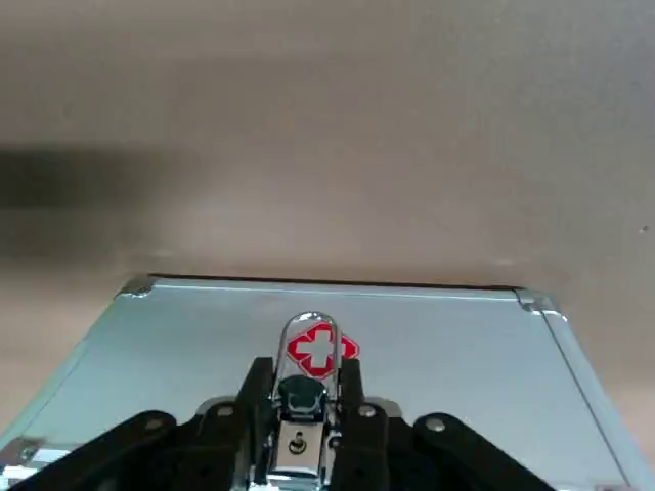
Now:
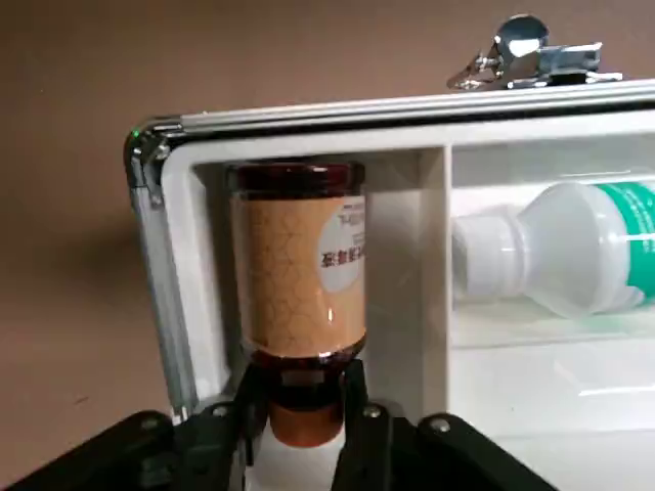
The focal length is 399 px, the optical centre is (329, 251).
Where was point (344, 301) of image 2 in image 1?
out of view
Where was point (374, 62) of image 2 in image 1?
[258, 219]
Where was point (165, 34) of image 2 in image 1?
[51, 178]
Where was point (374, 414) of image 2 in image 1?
on the gripper
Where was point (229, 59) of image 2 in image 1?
[117, 205]
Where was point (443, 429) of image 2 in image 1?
on the gripper
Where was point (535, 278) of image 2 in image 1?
out of view
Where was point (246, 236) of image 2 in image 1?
out of view
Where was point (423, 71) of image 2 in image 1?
[307, 229]
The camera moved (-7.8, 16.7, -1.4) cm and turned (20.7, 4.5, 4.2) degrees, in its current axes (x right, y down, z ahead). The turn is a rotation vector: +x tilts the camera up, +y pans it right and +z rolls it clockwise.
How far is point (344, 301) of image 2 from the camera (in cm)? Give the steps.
Same point in image 1: out of view, so can't triangulate
Estimated depth ≈ 11.7 cm
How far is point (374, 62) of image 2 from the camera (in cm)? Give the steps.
Same point in image 1: (258, 219)
Lens distortion: small
Without the rotation = (258, 219) rotated by (-20.7, -4.5, -4.2) degrees = (224, 374)
Shift in y = 374 - 62 = 312 px
Pixels from centre = 374 - 251 = 123 px
Depth = (focal length · move down - pixels from centre · move ahead) / shift = (399 · 16.7 - 123 · (-1.4)) / 312 = (6663.3 - (-172.2)) / 312 = 6835.5 / 312 = 21.9 cm
